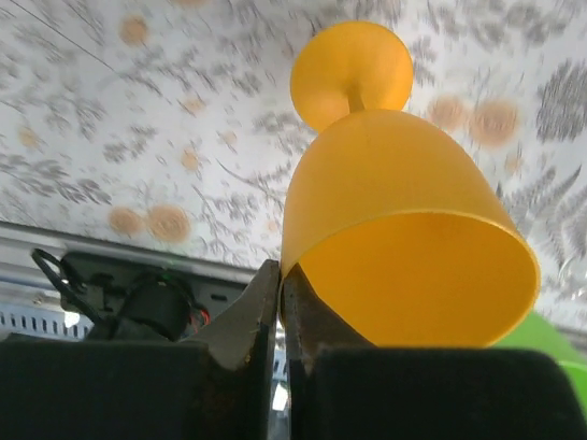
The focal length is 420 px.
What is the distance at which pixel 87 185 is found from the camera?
14.43 inches

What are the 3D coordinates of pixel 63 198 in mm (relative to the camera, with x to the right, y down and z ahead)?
(-208, -19, 372)

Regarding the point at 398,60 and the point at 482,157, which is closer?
the point at 398,60

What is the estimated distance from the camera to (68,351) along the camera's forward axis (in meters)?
0.034

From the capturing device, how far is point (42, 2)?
30.1 cm

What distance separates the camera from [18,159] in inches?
14.03

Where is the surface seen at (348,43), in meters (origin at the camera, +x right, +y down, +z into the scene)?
(0.031, -0.099, 0.234)

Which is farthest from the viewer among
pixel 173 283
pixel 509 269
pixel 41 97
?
pixel 173 283

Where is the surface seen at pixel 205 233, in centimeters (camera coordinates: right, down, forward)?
(-8.1, 1.3, 38.6)

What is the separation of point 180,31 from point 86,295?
0.262 m

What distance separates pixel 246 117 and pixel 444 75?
15.8 centimetres

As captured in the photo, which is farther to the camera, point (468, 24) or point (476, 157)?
point (476, 157)

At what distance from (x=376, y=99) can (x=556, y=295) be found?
30.7cm

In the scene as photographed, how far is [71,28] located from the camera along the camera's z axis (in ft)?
1.014

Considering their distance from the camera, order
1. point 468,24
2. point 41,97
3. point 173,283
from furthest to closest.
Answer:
point 173,283, point 41,97, point 468,24

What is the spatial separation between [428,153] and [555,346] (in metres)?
0.185

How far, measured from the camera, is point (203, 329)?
0.087m

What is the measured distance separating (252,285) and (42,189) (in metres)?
0.332

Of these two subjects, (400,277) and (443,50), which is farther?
(443,50)

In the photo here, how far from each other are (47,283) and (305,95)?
331 millimetres

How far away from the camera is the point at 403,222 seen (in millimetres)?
189

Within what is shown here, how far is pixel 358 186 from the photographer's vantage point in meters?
0.124

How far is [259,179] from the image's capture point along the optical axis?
362 millimetres
